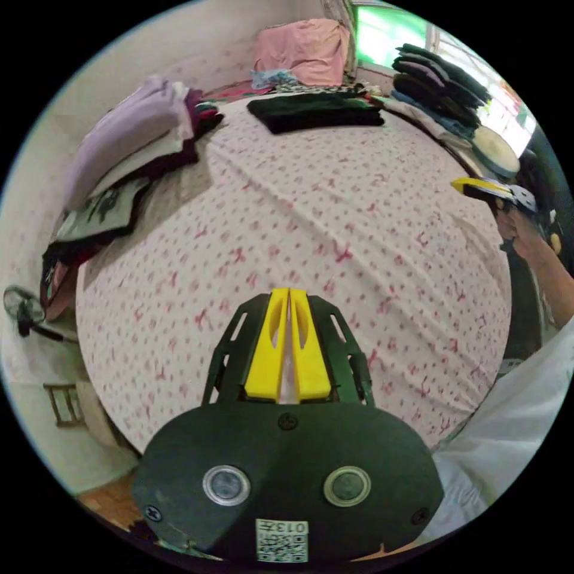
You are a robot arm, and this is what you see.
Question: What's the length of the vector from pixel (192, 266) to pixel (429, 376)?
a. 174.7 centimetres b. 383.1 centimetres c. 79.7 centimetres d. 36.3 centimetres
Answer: d

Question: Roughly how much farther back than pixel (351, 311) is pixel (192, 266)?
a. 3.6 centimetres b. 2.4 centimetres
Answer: a

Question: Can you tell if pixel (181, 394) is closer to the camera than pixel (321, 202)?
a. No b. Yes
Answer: b

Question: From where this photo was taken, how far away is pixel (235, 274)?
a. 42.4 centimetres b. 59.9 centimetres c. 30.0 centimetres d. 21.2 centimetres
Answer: d

